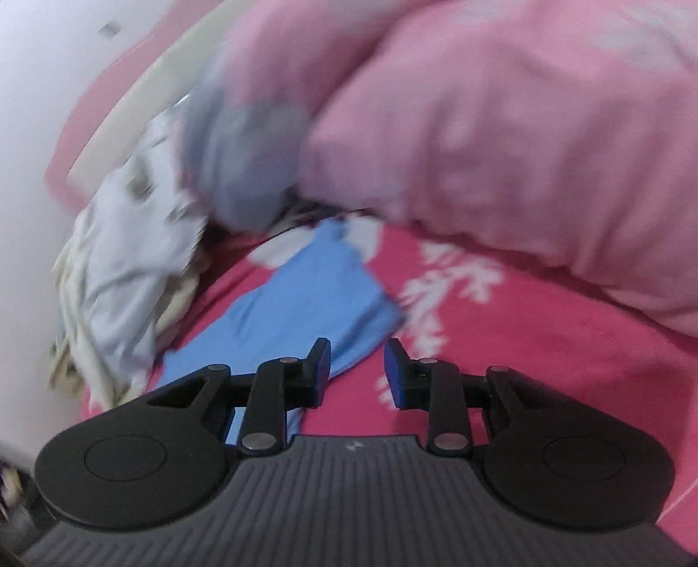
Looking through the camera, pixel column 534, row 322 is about 141 millimetres away.
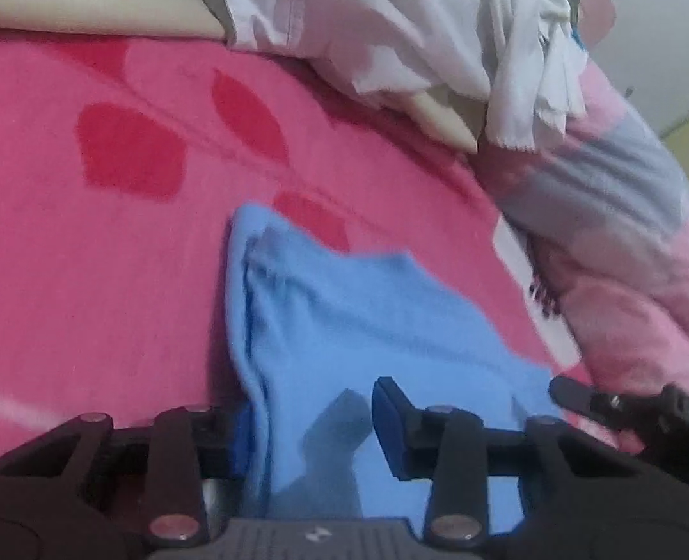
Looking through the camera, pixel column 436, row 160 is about 389 millimetres away.
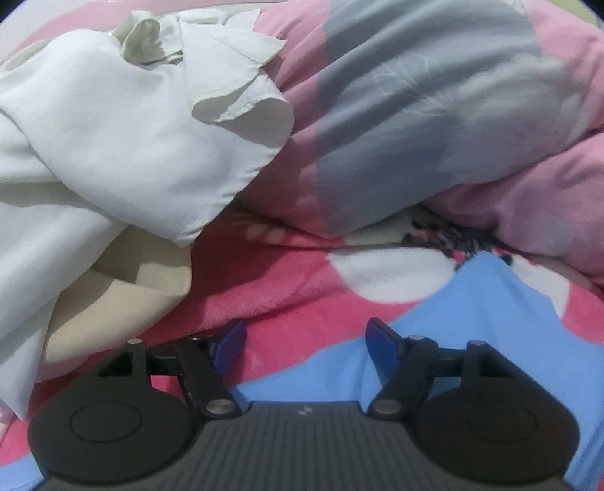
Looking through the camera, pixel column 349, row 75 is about 127 millimetres away.
